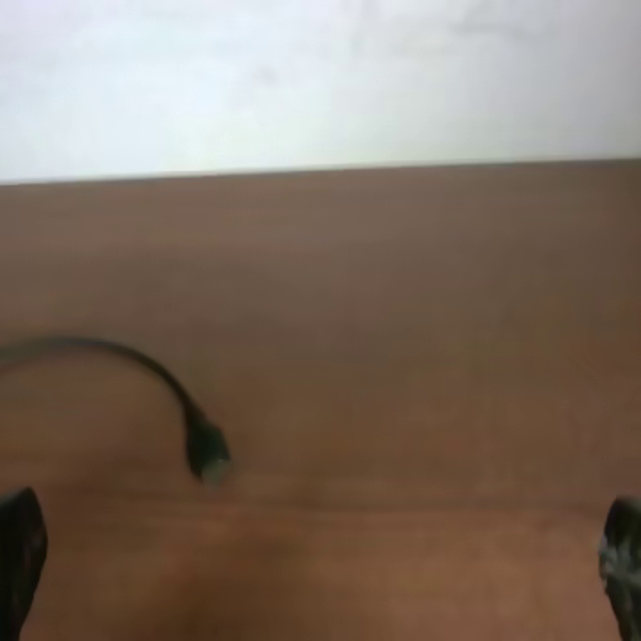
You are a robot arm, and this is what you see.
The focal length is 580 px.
(1) The gripper needs to line up with the loose plug at (209, 453); what side-to-side move does that take?
Solution: That's 2.5 inches left.
(2) Quick check: fingertips to the loose plug at (209, 453), along the approach axis, how far?
Solution: 7.2 inches forward.
